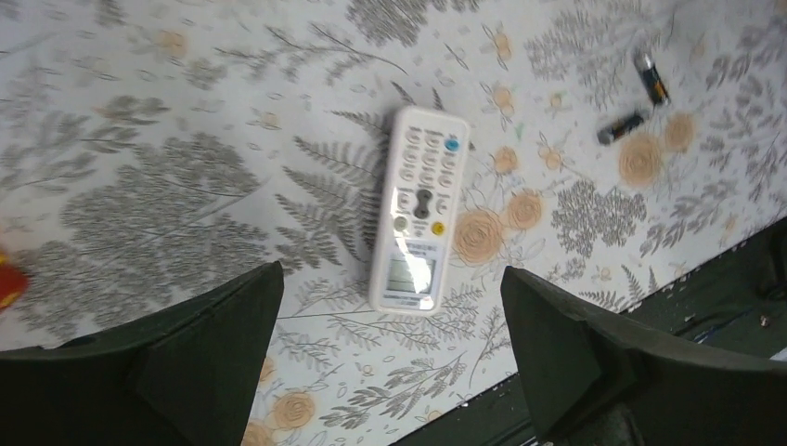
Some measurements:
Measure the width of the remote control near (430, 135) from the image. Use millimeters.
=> 49 millimeters
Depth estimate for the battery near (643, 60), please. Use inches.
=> 11.7 inches
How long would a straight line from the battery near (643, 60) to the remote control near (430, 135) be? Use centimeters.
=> 18.7 centimeters
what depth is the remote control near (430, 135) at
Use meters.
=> 0.245 meters
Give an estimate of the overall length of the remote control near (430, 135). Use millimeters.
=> 128 millimeters
